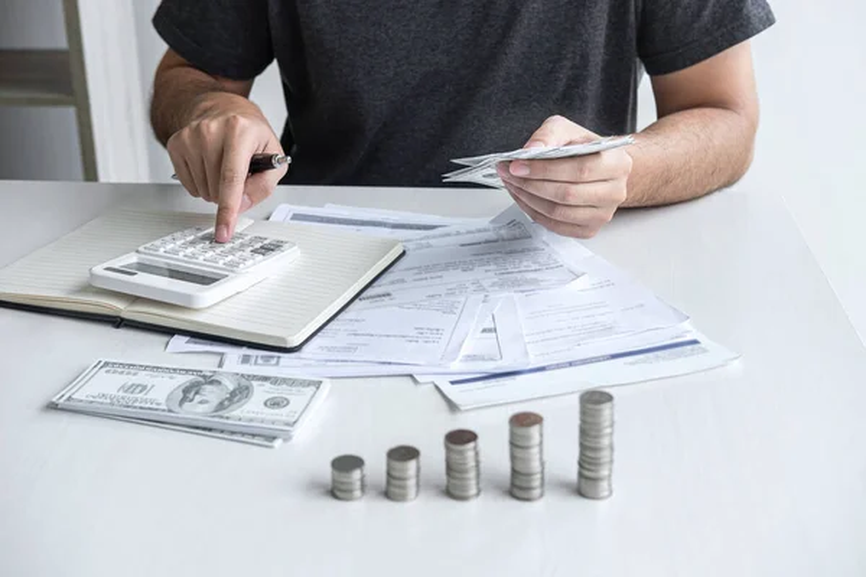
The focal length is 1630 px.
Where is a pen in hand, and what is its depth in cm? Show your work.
Position in the image: (263, 162)
Edge pixels: (172, 178), (290, 159)
Size in pixels = sqrt((290 - 172)^2 + (178 - 159)^2) = 120 px
Actual size ≈ 9.5 cm
Depth = focal length * actual size / size in pixels = 1630 * 9.5 / 120 = 129.0 cm
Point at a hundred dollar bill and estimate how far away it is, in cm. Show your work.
Position in the image: (195, 397)
Edge pixels: (62, 391), (319, 403)
Size in pixels = sqrt((319 - 62)^2 + (403 - 391)^2) = 257 px
Actual size ≈ 16.1 cm
Depth = focal length * actual size / size in pixels = 1630 * 16.1 / 257 = 102.1 cm
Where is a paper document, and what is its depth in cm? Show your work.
Position in the image: (595, 370)
Edge pixels: (448, 395), (736, 355)
Size in pixels = sqrt((736 - 448)^2 + (395 - 355)^2) = 291 px
Actual size ≈ 18.8 cm
Depth = focal length * actual size / size in pixels = 1630 * 18.8 / 291 = 105.3 cm
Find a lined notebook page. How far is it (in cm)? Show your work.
Position in the image: (286, 290)
Edge pixels: (130, 319), (399, 247)
Size in pixels = sqrt((399 - 130)^2 + (319 - 247)^2) = 278 px
Actual size ≈ 19.6 cm
Depth = focal length * actual size / size in pixels = 1630 * 19.6 / 278 = 114.9 cm
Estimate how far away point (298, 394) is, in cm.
102.0
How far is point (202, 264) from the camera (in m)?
1.16
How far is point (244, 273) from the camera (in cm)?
114.8
